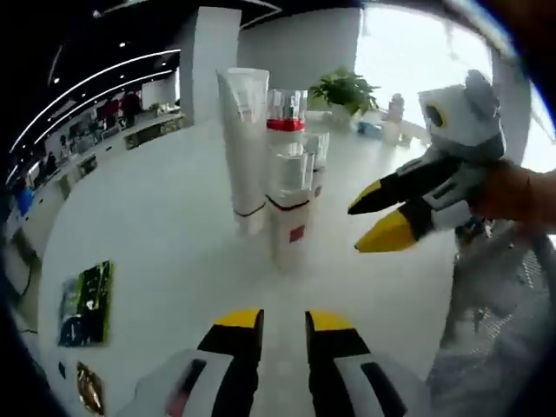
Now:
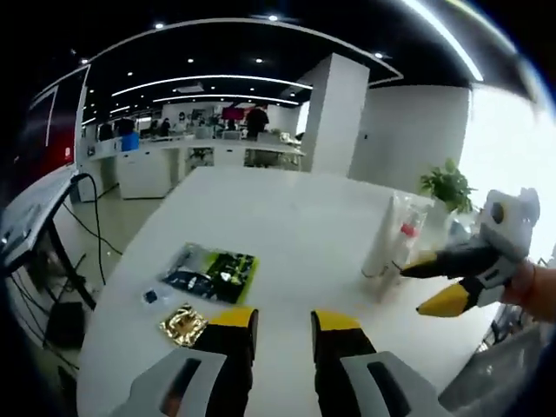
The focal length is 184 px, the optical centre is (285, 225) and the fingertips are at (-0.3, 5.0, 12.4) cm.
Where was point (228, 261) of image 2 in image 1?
[91, 282]
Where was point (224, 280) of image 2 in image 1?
[90, 310]
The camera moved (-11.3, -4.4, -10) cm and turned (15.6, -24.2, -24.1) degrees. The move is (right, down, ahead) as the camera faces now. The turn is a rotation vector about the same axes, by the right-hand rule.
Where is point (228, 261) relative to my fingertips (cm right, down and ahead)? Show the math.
In image 1: (91, 282)
Lens distortion: too large to triangulate
Depth by eye ≈ 32.6 cm
Right of the camera ≈ -10.6 cm
Down from the camera ≈ 6.8 cm
Offset = (right, down, depth) - fingertips = (-10.6, 6.8, 32.6) - (-0.3, 5.0, 12.4) = (-10.3, 1.8, 20.2) cm
Would closing now pinch that exact spot? no
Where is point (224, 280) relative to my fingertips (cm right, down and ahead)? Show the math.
In image 1: (90, 310)
Lens distortion: too large to triangulate
Depth by eye ≈ 28.6 cm
Right of the camera ≈ -10.3 cm
Down from the camera ≈ 9.2 cm
Offset = (right, down, depth) - fingertips = (-10.3, 9.2, 28.6) - (-0.3, 5.0, 12.4) = (-10.0, 4.2, 16.2) cm
Would closing now pinch that exact spot? no
